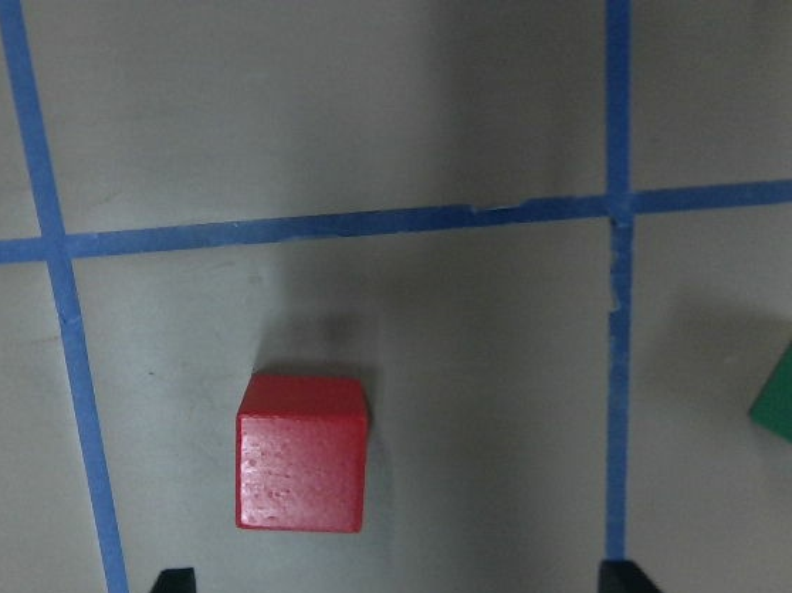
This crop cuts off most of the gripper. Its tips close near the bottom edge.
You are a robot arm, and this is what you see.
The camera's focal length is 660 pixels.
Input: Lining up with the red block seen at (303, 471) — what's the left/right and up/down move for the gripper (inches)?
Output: 1.1 left, 0.0 up
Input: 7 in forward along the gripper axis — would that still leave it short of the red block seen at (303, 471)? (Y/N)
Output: N
